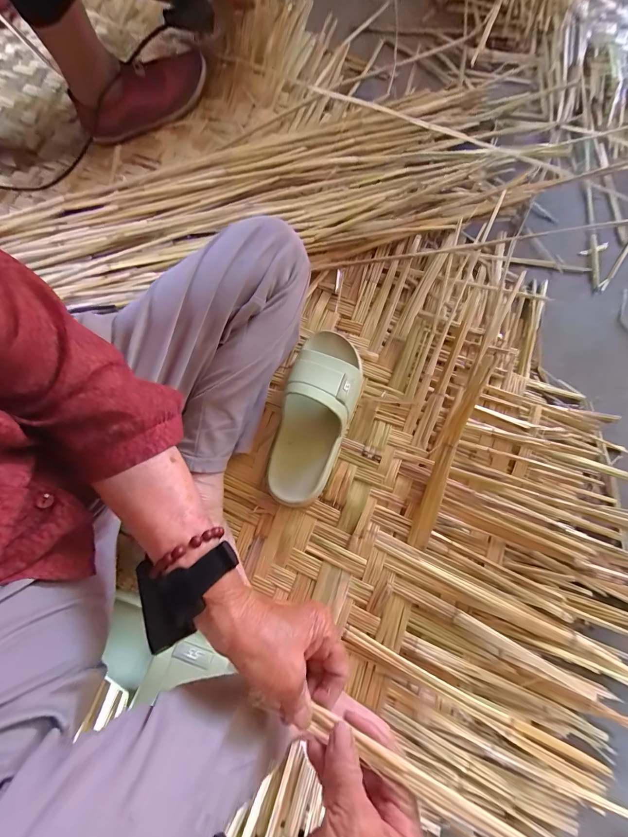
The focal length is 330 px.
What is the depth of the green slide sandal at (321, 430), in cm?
42.0
